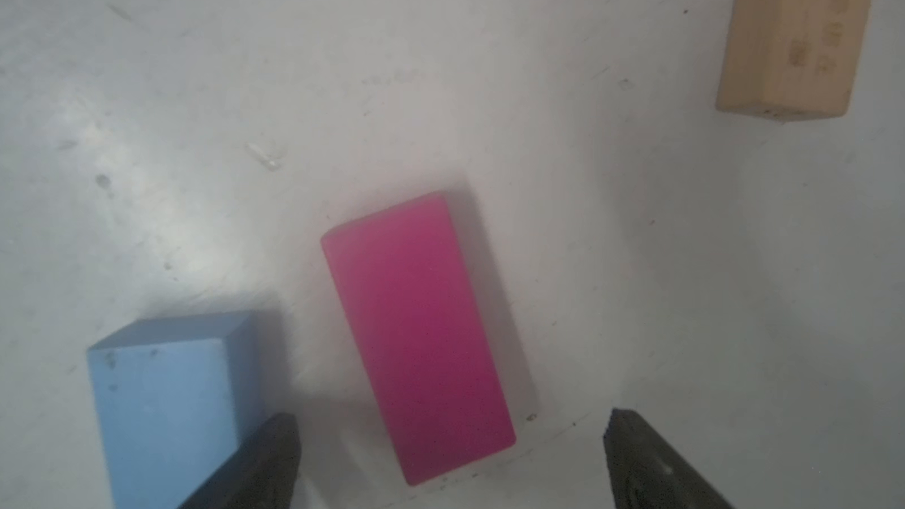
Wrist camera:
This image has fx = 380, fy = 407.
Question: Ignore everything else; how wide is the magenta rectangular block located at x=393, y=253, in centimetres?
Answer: 2.9 cm

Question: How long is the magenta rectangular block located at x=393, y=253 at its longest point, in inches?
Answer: 2.4 in

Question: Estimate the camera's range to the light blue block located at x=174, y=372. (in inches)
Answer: 3.1 in

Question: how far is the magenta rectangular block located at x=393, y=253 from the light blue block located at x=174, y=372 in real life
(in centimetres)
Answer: 5.1 cm

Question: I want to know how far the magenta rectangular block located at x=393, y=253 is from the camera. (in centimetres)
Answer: 8.6 cm

